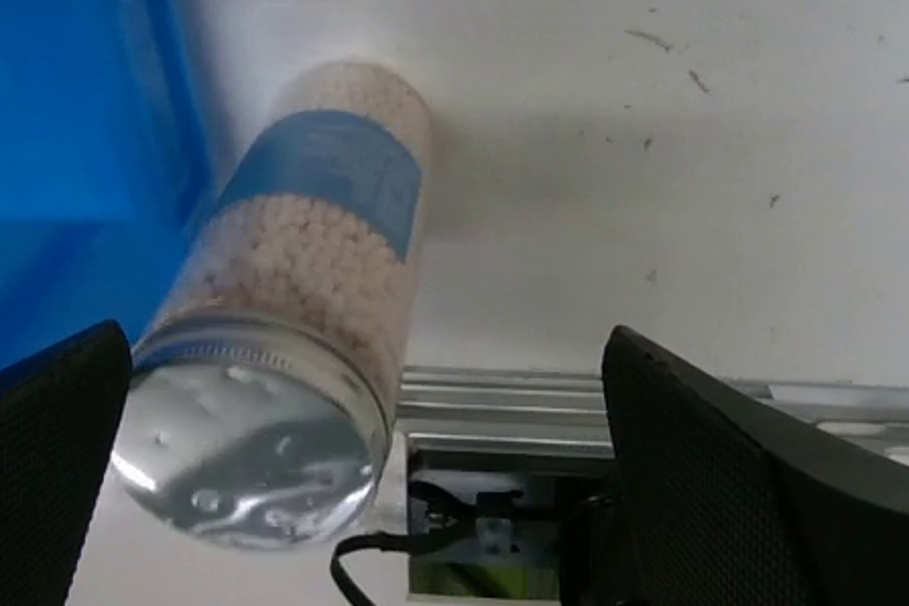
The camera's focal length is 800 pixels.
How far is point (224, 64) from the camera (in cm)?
27.2
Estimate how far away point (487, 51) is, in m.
0.26
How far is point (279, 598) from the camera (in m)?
0.44
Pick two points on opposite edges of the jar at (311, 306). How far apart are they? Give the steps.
Actual size ≈ 5.4 cm
Edges: (179, 278), (408, 328)
Size in the image = √((408 − 179)² + (328 − 278)²) = 234 px
